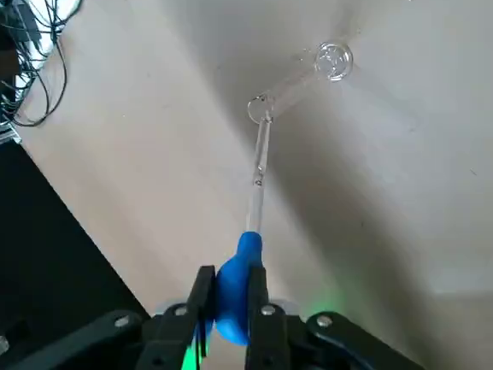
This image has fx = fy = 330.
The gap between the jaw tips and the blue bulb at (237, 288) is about 0.6 in.
